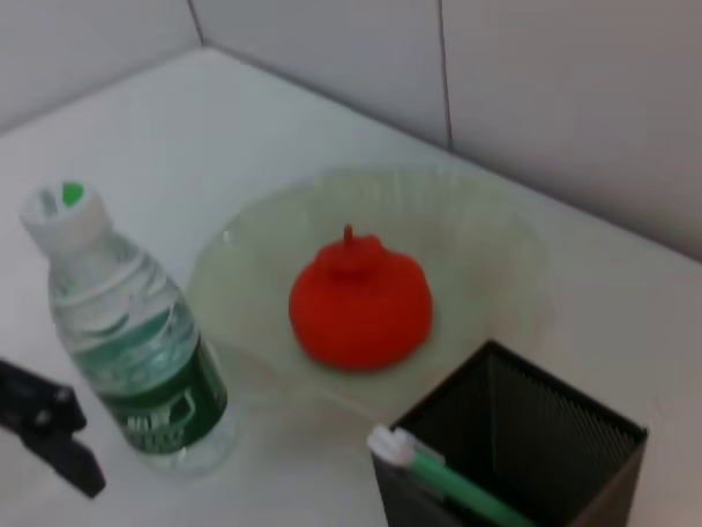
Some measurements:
Does the gap between the lens and the surface at (432, 118) exceed 88 centimeters? True or false? false
bottle visible? True or false? true
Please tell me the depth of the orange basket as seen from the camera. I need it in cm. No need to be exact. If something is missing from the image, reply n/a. n/a
